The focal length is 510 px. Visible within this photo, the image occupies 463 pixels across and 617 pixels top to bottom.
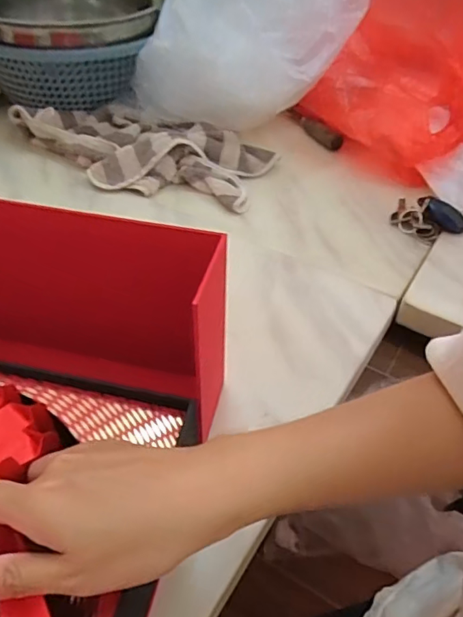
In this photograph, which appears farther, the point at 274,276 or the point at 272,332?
the point at 274,276

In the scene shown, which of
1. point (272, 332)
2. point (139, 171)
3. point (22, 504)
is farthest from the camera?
point (139, 171)

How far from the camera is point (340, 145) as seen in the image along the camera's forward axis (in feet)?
2.438

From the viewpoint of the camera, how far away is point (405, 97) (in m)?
0.752

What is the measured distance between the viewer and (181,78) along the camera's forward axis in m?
0.665

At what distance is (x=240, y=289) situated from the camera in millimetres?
518

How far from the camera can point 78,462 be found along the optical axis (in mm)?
259

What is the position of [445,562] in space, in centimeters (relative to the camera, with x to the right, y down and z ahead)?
(21.0, 24.9, 49.7)

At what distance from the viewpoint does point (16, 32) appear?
0.684 m

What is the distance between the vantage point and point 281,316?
1.629 ft

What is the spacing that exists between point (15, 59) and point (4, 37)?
0.029 meters

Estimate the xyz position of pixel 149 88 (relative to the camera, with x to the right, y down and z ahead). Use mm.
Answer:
(-113, -306, 710)

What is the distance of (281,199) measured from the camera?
2.169 ft

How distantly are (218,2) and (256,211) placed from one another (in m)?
0.258

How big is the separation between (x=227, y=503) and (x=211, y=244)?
162 mm

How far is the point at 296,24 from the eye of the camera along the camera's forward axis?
683mm

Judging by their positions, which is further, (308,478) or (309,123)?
(309,123)

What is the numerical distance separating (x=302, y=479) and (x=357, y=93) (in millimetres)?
643

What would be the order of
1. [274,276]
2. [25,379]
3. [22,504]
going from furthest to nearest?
[274,276], [25,379], [22,504]

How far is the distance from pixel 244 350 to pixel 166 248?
0.144m

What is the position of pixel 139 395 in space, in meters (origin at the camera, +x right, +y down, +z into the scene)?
(-0.062, 0.059, 0.350)

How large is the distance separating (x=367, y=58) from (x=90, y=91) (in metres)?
0.429

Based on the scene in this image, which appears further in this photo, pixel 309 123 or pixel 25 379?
pixel 309 123
